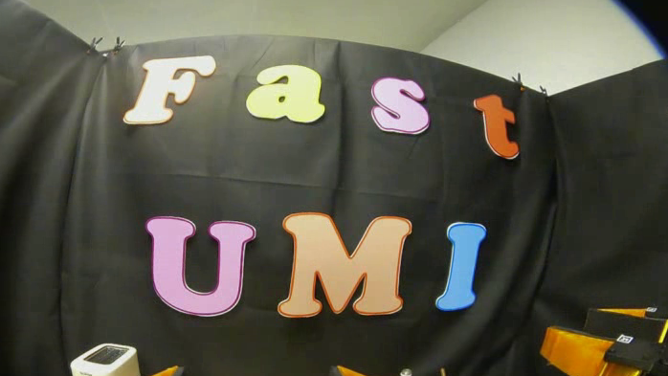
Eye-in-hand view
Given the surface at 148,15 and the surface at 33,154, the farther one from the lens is the surface at 148,15.
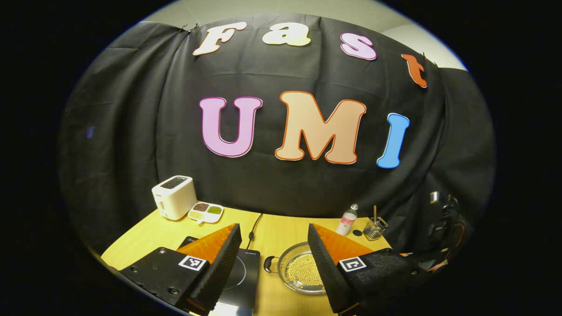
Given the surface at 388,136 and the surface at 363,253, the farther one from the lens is the surface at 388,136.
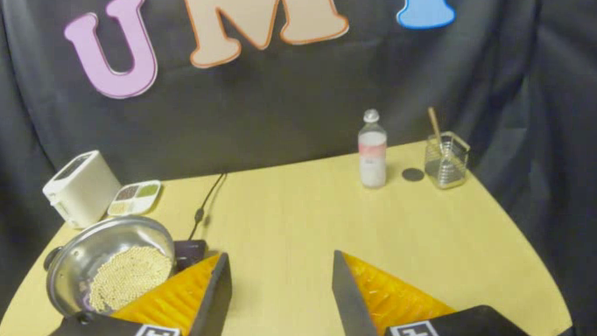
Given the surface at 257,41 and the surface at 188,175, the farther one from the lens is the surface at 188,175.
